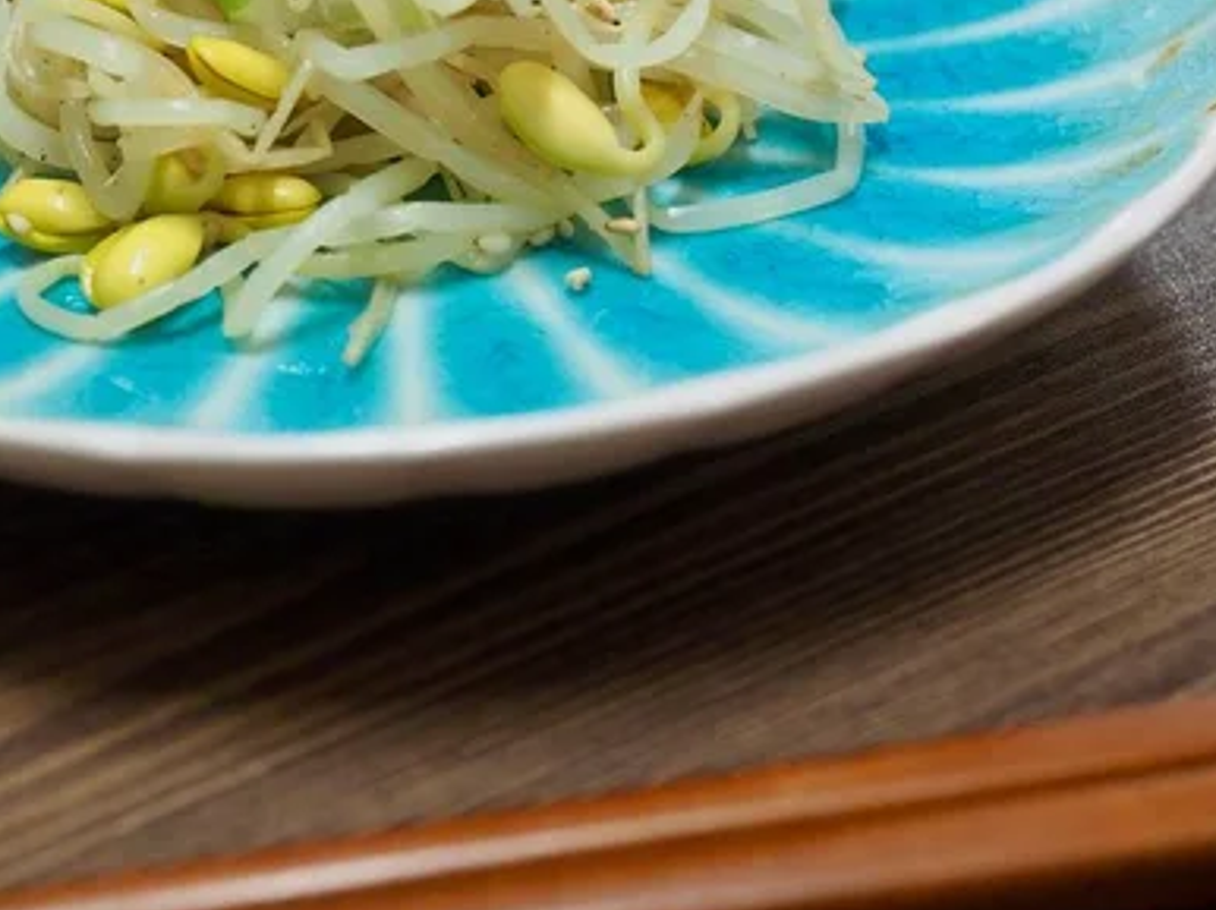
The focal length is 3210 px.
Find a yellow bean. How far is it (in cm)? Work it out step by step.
Pixel: (562, 121)
Opposite edges: (502, 73), (641, 171)
Span in the image = sqrt((641 - 502)^2 + (171 - 73)^2) = 170 px
Real span ≈ 1.4 cm
Distance = focal length * real span / span in the image = 3210 * 1.4 / 170 = 26.4 cm
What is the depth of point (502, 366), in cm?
25.1
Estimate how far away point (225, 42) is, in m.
0.28
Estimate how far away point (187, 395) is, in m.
0.25
